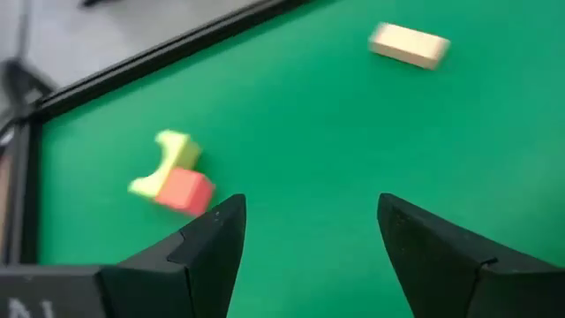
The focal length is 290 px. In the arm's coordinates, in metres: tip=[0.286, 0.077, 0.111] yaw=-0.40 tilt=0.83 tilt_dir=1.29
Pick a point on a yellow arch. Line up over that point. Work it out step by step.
Yellow arch: pixel (168, 163)
Where the gripper would land: (321, 258)
Error right in the picture ≈ -0.128 m
Error up in the picture ≈ 0.079 m
Picture right, in the arm's axes = (cos(yaw), sin(yaw)) = (cos(-0.40), sin(-0.40)) = (0.921, -0.389)
Picture up, in the arm's axes = (-sin(yaw), cos(yaw)) = (0.389, 0.921)
Move = error right * picture right + error up * picture up = -0.128 * (0.921, -0.389) + 0.079 * (0.389, 0.921) = (-0.087, 0.123) m
New position = tip + move = (0.286, 0.077) + (-0.087, 0.123) = (0.199, 0.200) m
Length of the move = sqrt((-0.087)^2 + 0.123^2) = 0.151 m
Lined up already (within 0.02 m)? 0.151 >= 0.02, so no
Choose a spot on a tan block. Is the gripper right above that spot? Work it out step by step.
Tan block: pixel (409, 44)
Where the gripper would land: (321, 258)
Error right in the picture ≈ 0.096 m
Error up in the picture ≈ 0.189 m
Picture right, in the arm's axes = (cos(yaw), sin(yaw)) = (cos(-0.40), sin(-0.40)) = (0.921, -0.389)
Picture up, in the arm's axes = (-sin(yaw), cos(yaw)) = (0.389, 0.921)
Move = error right * picture right + error up * picture up = 0.096 * (0.921, -0.389) + 0.189 * (0.389, 0.921) = (0.162, 0.137) m
New position = tip + move = (0.286, 0.077) + (0.162, 0.137) = (0.448, 0.214) m
Length of the move = sqrt(0.162^2 + 0.137^2) = 0.212 m
Lined up (within 0.02 m)? 0.212 >= 0.02, so no
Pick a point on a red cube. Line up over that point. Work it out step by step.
Red cube: pixel (184, 191)
Where the gripper would land: (321, 258)
Error right in the picture ≈ -0.110 m
Error up in the picture ≈ 0.054 m
Picture right, in the arm's axes = (cos(yaw), sin(yaw)) = (cos(-0.40), sin(-0.40)) = (0.921, -0.389)
Picture up, in the arm's axes = (-sin(yaw), cos(yaw)) = (0.389, 0.921)
Move = error right * picture right + error up * picture up = -0.110 * (0.921, -0.389) + 0.054 * (0.389, 0.921) = (-0.080, 0.093) m
New position = tip + move = (0.286, 0.077) + (-0.080, 0.093) = (0.206, 0.170) m
Length of the move = sqrt((-0.080)^2 + 0.093^2) = 0.123 m
Lined up already (within 0.02 m)? 0.123 >= 0.02, so no
